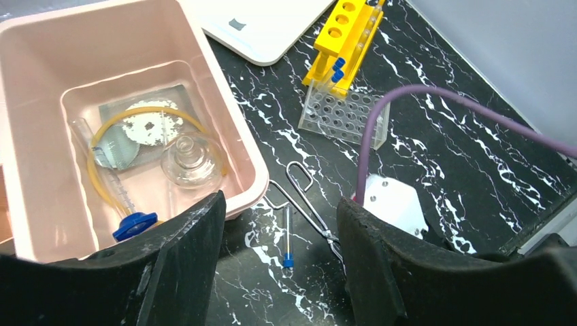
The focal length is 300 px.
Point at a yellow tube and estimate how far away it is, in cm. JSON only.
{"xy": [92, 160], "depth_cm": 38.1}
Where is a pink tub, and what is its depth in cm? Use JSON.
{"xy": [41, 68], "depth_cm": 35.4}
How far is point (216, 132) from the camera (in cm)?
40.7
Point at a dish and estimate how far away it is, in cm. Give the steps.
Position in the image: (192, 161)
Opposite edges: (167, 144), (221, 180)
Span in the image = √((221 - 167)² + (180 - 144)²) = 65 px
Real span ≈ 8.5 cm
Distance = focal length · real span / span in the image = 300 · 8.5 / 65 = 39.2 cm
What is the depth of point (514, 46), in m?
0.523
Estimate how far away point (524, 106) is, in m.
0.537
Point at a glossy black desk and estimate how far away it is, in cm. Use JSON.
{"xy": [435, 156], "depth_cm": 47.8}
